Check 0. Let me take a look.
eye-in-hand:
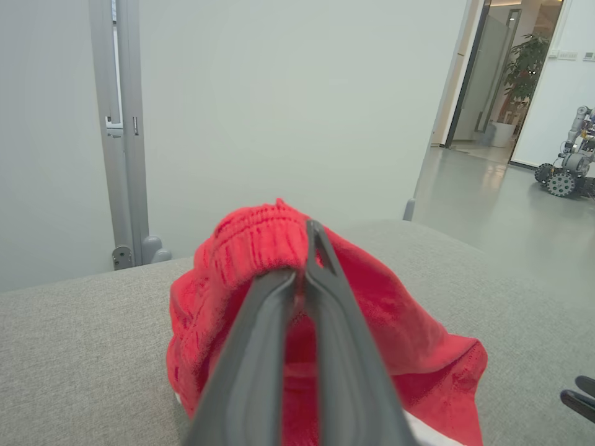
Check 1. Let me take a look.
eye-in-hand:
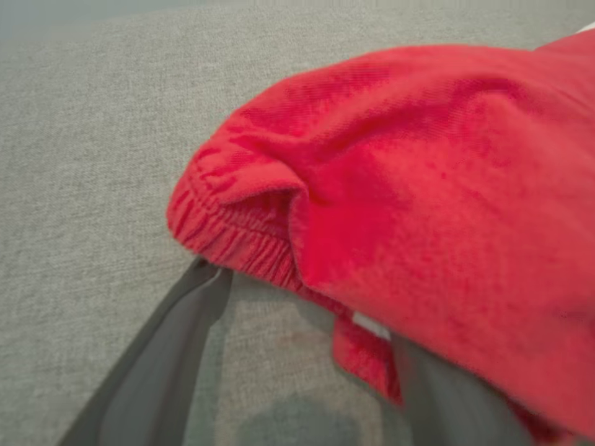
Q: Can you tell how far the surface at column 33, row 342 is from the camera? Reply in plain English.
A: It's about 91 mm away.
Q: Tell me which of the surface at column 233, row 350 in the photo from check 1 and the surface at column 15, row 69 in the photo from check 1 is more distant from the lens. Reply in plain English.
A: Farther: the surface at column 15, row 69 in the photo from check 1
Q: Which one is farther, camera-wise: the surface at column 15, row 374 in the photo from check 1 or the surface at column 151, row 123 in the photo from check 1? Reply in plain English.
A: That would be the surface at column 151, row 123 in the photo from check 1.
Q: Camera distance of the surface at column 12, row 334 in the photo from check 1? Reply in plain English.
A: About 93 mm.
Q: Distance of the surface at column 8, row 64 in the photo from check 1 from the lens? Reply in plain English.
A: The camera is 178 mm from the surface at column 8, row 64 in the photo from check 1.
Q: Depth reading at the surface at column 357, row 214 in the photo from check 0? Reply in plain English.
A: It's about 1041 mm away.
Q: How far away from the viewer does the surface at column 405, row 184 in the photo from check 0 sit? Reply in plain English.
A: Roughly 1128 mm from the viewpoint.
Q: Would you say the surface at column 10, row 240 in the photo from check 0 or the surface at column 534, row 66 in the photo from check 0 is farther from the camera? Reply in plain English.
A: That's the surface at column 534, row 66 in the photo from check 0.
